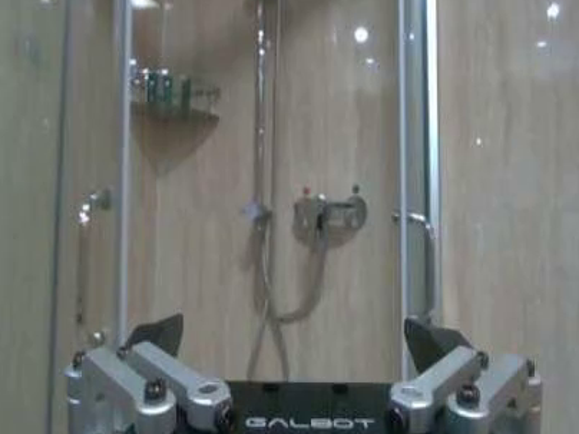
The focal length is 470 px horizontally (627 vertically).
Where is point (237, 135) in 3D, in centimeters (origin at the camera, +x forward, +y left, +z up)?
(137.7, 15.6, 18.3)

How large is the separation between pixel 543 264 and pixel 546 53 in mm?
393

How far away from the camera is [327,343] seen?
128.1 cm

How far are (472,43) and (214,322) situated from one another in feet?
2.995

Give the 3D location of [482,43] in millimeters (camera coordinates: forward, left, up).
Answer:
(1210, -500, 339)

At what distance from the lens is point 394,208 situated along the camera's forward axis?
4.124ft

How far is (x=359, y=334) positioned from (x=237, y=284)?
0.359 meters

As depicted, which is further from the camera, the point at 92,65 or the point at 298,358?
the point at 298,358

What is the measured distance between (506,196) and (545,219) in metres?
0.095

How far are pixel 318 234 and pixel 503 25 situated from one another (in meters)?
0.628

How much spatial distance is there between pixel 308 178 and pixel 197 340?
1.586 ft

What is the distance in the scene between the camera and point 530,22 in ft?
3.873

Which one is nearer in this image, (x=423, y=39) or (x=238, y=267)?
(x=423, y=39)

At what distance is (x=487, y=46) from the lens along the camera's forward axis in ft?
3.956

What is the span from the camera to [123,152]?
621mm

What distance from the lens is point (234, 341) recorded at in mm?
1351

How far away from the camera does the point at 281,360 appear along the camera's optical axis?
1313 mm

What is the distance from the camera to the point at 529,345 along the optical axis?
3.712ft

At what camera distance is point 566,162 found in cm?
115.5

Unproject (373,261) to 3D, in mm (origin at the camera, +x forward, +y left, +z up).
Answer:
(1263, -222, -87)

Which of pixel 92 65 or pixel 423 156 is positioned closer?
pixel 92 65

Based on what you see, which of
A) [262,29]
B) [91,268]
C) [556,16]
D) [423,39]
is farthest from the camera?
[262,29]

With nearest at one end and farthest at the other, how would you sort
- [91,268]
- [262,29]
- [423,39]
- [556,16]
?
[91,268], [423,39], [556,16], [262,29]
